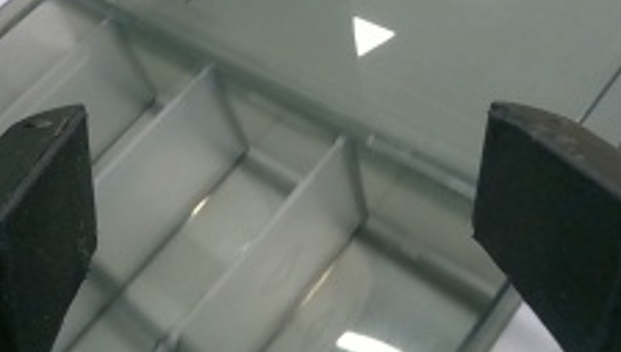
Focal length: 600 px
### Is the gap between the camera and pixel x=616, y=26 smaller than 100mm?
no

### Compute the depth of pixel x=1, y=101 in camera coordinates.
224mm

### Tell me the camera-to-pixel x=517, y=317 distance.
161mm

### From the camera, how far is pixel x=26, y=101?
181mm

